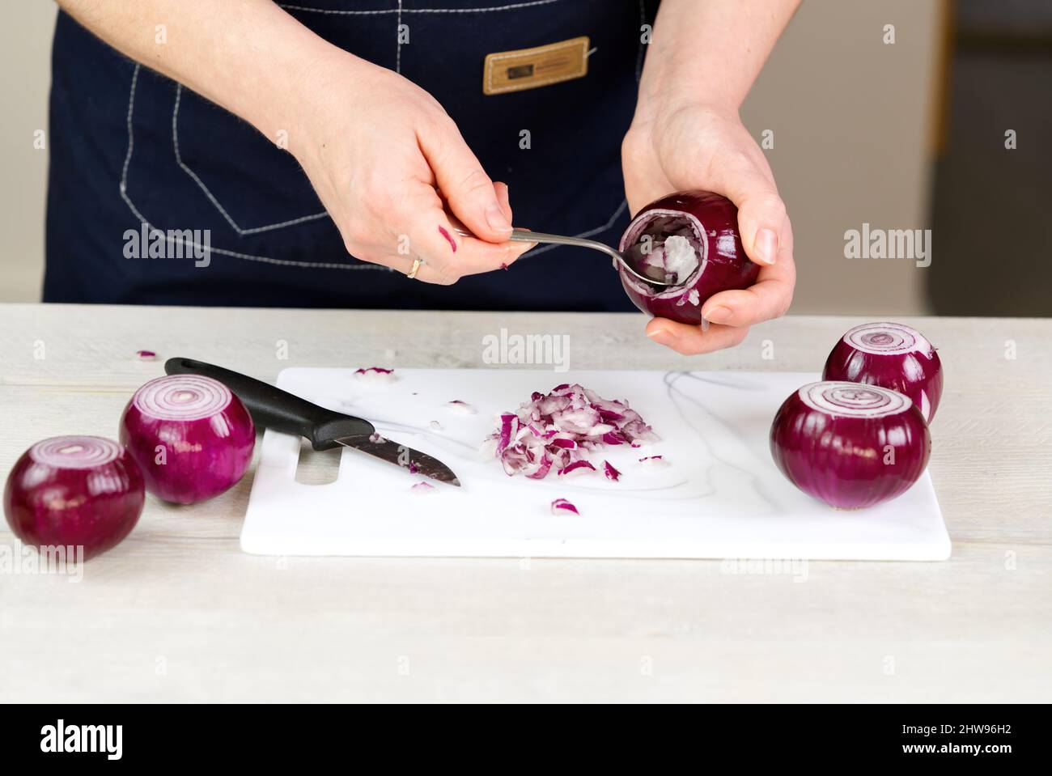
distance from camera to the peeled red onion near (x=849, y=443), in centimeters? 93.7 cm
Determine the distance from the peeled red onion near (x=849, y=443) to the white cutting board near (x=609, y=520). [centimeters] 12.9 cm
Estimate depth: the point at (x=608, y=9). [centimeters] 124.4 cm
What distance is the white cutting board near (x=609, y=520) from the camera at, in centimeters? 96.0 cm
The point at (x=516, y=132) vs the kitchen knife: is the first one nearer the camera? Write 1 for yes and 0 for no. 0
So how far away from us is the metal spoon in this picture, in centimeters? 104.3 cm
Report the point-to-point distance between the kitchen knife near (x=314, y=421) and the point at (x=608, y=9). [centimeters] 39.6 cm
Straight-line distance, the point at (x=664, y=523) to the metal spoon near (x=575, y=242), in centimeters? 18.0 cm
